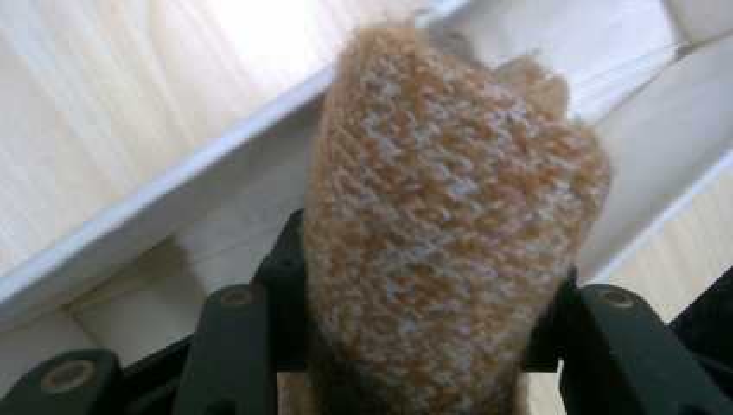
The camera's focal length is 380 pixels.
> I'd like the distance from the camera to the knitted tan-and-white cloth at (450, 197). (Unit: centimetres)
It's roughly 6.2 centimetres from the lens.
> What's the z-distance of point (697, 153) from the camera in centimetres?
About 15.7 centimetres from the camera.
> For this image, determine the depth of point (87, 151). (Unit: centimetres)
Depth: 17.7 centimetres.
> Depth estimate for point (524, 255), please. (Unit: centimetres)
That's 6.4 centimetres.
